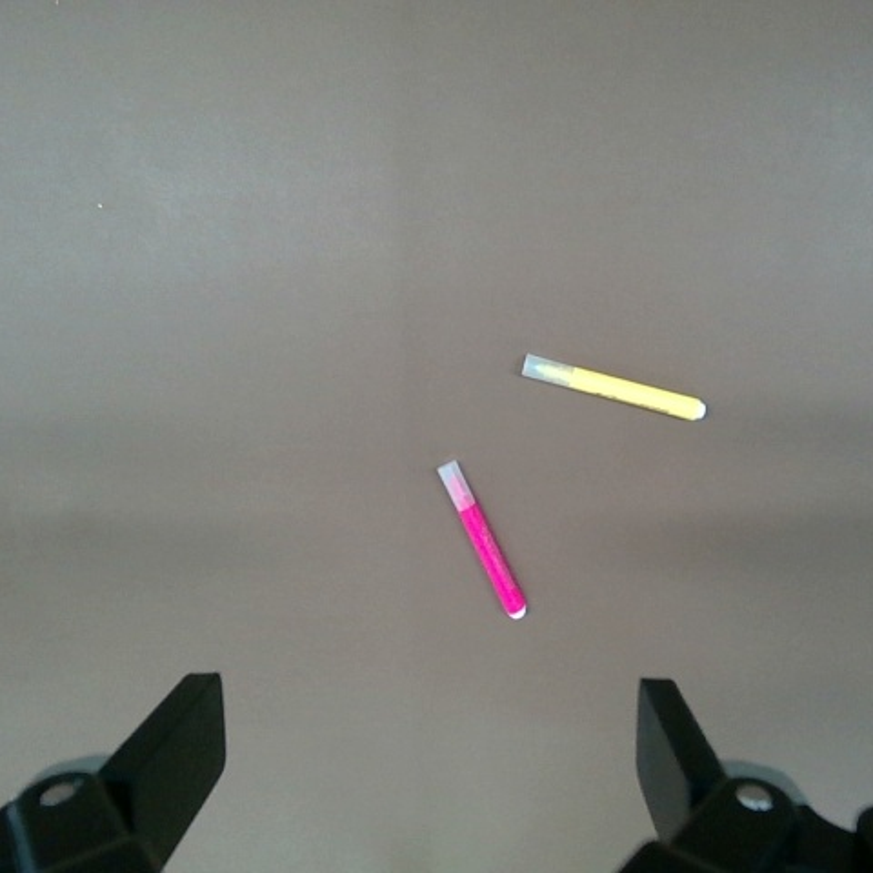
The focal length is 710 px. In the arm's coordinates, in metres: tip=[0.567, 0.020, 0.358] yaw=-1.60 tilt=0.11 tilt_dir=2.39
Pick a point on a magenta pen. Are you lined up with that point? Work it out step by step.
Magenta pen: pixel (482, 541)
Where the gripper would land: (501, 422)
Gap right in the picture ≈ -0.014 m
Gap up in the picture ≈ -0.090 m
Picture right, in the arm's axes = (cos(yaw), sin(yaw)) = (cos(-1.60), sin(-1.60)) = (-0.029, -1.000)
Picture up, in the arm's axes = (-sin(yaw), cos(yaw)) = (1.000, -0.029)
Move = gap right × picture right + gap up × picture up = -0.014 × (-0.029, -1.000) + (-0.090) × (1.000, -0.029) = (-0.090, 0.017) m
Target = tip + move = (0.567, 0.020) + (-0.090, 0.017) = (0.477, 0.037) m
Distance to move = √((-0.090)² + 0.017²) = 0.092 m
Lined up (within 0.02 m)? 0.092 ≥ 0.02, so no
